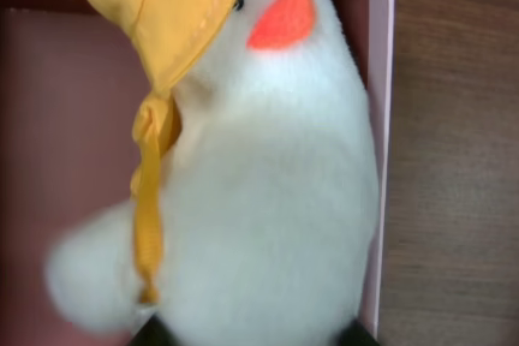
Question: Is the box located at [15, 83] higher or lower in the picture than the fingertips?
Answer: Higher

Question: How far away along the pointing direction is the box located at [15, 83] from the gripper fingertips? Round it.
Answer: Around 11 centimetres

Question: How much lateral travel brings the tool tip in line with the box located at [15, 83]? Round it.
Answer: Left: 12 centimetres

